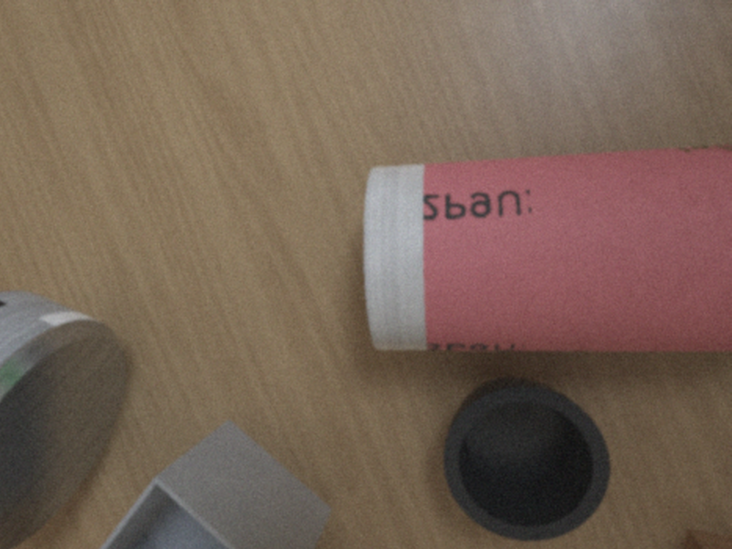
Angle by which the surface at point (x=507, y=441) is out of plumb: 90 deg
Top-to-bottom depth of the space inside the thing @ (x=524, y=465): 2.6 cm
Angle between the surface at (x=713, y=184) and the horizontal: 34 deg
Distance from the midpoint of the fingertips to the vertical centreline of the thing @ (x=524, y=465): 1.6 cm
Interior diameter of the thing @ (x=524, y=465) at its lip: 3.8 cm
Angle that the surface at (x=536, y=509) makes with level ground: 84 deg
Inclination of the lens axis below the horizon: 81 deg
